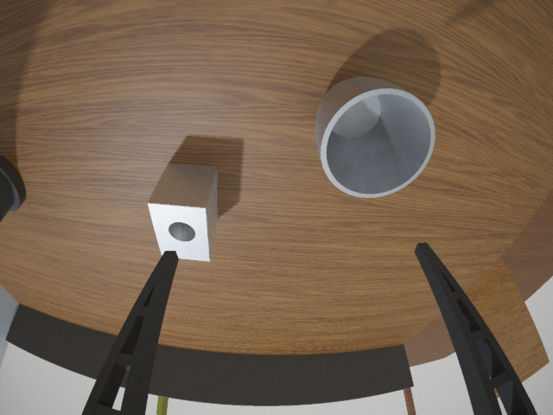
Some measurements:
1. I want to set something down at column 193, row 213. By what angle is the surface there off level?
0 deg
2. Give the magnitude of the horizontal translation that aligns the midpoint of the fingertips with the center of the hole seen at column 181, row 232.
12.3 centimeters
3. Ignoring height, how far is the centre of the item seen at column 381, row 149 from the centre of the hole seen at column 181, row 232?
17.0 centimeters
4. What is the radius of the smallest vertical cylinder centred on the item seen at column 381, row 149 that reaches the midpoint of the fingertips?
6.2 centimeters
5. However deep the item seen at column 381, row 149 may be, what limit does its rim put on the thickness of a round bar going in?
7.4 centimeters
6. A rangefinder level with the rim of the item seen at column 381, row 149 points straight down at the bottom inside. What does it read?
6.6 centimeters
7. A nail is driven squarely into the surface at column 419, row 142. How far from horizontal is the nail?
2 deg
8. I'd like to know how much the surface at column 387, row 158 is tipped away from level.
82 deg
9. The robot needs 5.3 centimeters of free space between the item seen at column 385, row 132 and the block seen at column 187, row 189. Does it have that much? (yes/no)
yes
